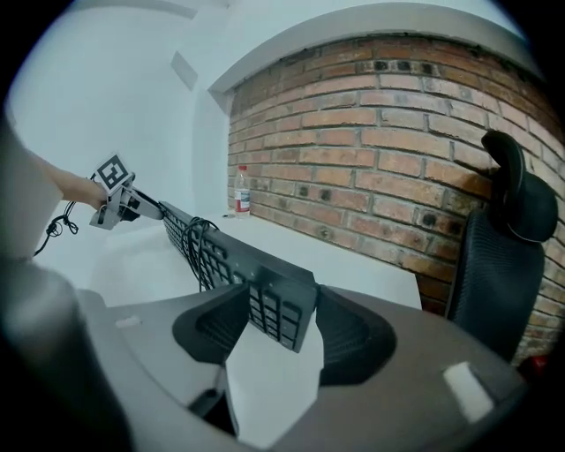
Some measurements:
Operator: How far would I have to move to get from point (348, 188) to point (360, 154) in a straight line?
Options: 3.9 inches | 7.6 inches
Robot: 3.9 inches
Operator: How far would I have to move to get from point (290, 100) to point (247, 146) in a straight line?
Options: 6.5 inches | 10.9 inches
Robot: 10.9 inches
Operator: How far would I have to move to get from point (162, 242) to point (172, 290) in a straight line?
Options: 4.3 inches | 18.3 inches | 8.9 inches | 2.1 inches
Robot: 8.9 inches
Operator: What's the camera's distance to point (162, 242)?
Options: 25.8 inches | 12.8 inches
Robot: 12.8 inches
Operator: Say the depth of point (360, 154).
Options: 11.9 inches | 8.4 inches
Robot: 11.9 inches
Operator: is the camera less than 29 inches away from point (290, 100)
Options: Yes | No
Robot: Yes
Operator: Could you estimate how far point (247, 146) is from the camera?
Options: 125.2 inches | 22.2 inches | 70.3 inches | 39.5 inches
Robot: 22.2 inches
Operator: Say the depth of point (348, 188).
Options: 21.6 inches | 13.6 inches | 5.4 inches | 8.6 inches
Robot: 13.6 inches
